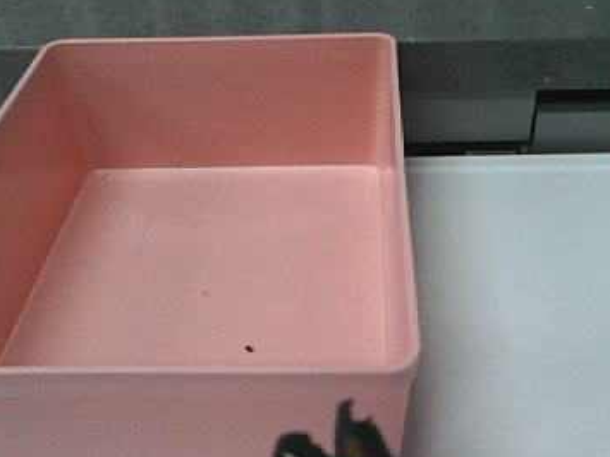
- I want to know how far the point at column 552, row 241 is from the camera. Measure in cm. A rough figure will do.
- roughly 56 cm
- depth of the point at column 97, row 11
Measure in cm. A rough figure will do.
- roughly 65 cm
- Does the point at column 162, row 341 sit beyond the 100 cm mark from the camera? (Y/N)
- N
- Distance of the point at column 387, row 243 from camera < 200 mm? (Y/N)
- N
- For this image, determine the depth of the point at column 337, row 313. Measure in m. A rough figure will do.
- roughly 0.50 m
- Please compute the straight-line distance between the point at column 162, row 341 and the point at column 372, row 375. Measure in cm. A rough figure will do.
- roughly 19 cm
